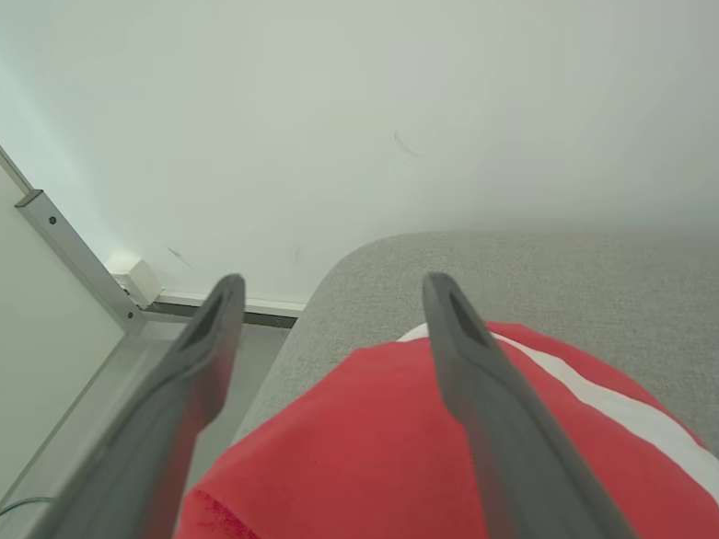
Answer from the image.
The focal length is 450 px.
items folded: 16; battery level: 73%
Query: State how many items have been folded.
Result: 16 items
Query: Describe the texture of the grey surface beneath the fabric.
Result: It has a fine, speckled texture like woven cloth.
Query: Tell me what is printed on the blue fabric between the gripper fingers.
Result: The fabric is red, not blue, with a white stripe.
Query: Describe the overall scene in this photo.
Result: Two grey gripper fingers reach over a piece of red fabric with a white stripe, which lies on a grey, textured surface. Behind it is a plain pale wall, and at the left there is a white panel with a metal edge.
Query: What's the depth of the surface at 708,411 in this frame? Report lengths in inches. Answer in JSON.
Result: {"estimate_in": 9.5}
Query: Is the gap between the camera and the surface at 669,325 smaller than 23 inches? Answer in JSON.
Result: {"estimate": true}
